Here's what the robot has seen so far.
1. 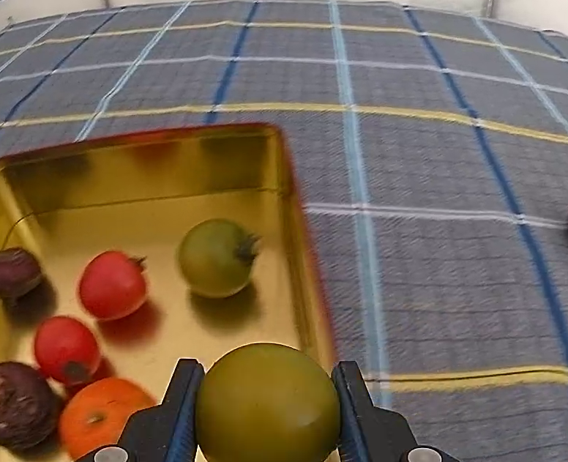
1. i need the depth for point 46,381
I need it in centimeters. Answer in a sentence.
That's 16.1 cm.
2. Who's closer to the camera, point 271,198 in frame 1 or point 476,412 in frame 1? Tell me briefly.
Point 476,412 in frame 1, by the look of it.
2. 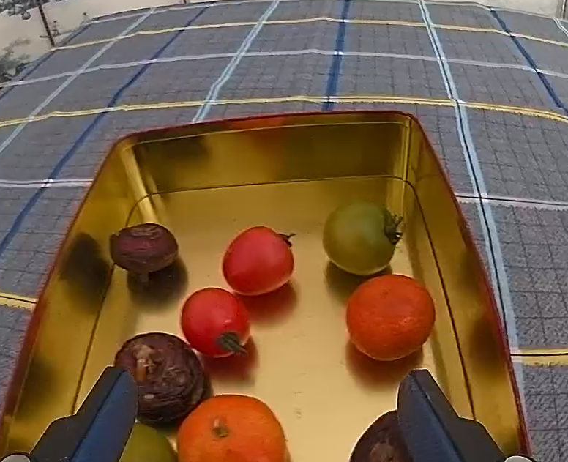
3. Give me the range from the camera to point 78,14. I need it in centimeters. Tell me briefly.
Depth: 115.1 cm.
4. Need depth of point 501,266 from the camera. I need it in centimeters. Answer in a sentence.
It's roughly 21.7 cm from the lens.
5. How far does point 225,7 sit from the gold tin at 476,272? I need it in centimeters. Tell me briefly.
Approximately 56.5 cm.
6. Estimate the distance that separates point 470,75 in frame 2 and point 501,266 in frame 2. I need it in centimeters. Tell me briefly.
Just about 23.4 cm.
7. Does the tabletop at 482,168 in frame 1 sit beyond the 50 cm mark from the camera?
no
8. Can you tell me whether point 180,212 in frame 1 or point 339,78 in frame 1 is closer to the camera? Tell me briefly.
Point 180,212 in frame 1, it seems.
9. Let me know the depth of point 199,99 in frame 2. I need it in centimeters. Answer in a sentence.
It's 37.6 cm away.
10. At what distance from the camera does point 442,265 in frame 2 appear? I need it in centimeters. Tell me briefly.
Somewhere near 20.5 cm.
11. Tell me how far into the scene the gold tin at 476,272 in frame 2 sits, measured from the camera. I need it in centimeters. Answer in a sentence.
I'd say 16.0 cm.
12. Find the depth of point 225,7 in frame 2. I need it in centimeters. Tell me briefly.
Around 58.7 cm.
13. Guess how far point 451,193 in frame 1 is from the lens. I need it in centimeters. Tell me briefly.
Depth: 27.0 cm.
